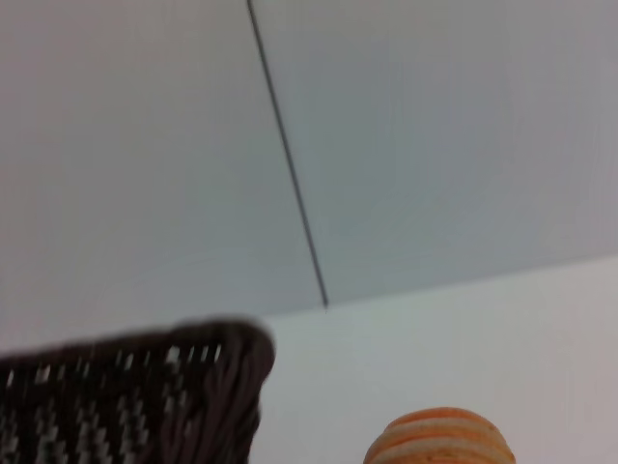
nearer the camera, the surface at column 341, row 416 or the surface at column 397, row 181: surface at column 341, row 416
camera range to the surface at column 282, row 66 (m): 0.514
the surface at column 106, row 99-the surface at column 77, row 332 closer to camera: surface at column 106, row 99
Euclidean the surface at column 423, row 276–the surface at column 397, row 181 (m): 0.103
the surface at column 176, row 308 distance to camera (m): 0.601
